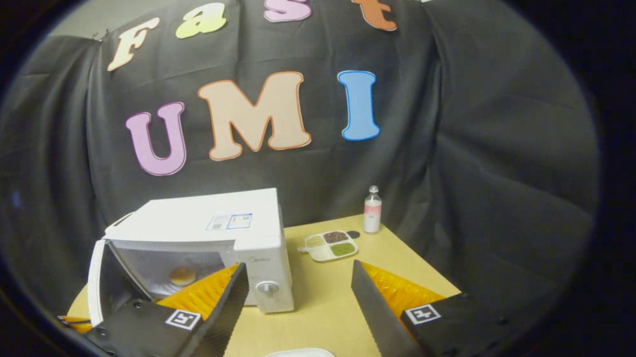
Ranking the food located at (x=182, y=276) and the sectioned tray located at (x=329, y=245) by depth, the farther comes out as the sectioned tray.
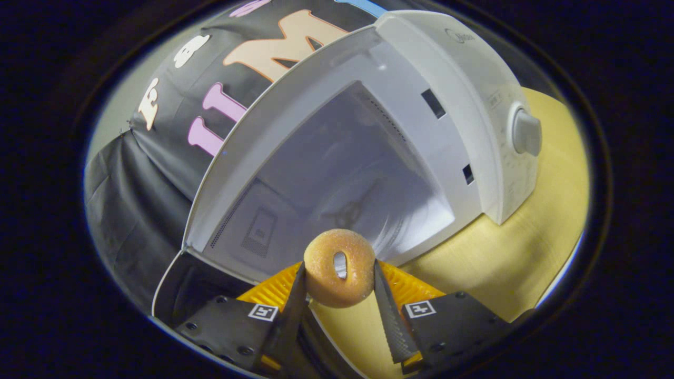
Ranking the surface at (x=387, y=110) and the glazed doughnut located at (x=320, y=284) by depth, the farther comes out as the glazed doughnut located at (x=320, y=284).
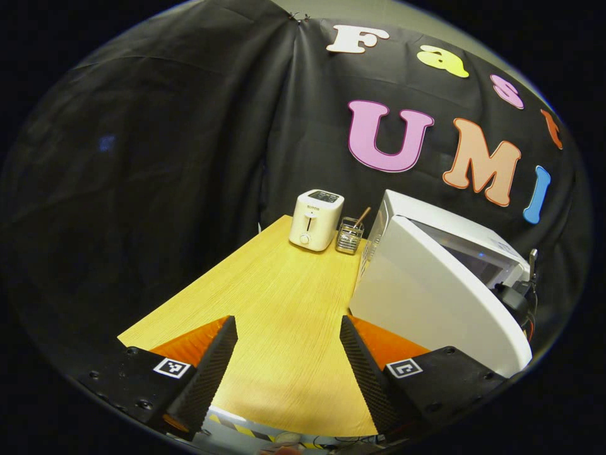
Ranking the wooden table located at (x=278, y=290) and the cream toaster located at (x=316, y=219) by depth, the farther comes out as the cream toaster.
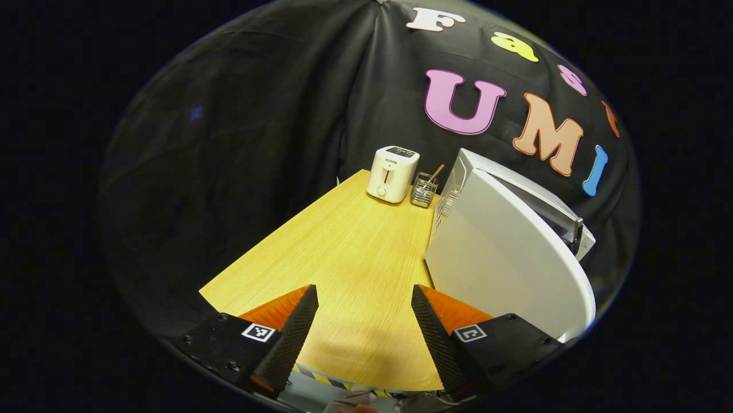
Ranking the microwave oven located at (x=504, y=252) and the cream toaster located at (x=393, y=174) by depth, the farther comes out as the cream toaster.
